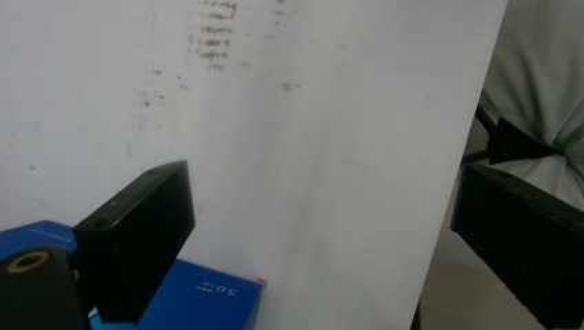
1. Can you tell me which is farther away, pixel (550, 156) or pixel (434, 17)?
Pixel (550, 156).
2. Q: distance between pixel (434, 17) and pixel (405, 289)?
Approximately 23.9 centimetres.
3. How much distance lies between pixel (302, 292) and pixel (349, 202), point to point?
Approximately 9.8 centimetres.
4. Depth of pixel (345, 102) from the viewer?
Approximately 26.2 centimetres.
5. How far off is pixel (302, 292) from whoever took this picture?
Approximately 28.4 centimetres.
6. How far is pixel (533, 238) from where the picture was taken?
Approximately 6.8 centimetres.
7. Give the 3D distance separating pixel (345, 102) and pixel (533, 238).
Approximately 20.6 centimetres.
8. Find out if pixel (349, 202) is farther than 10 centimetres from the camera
Yes.
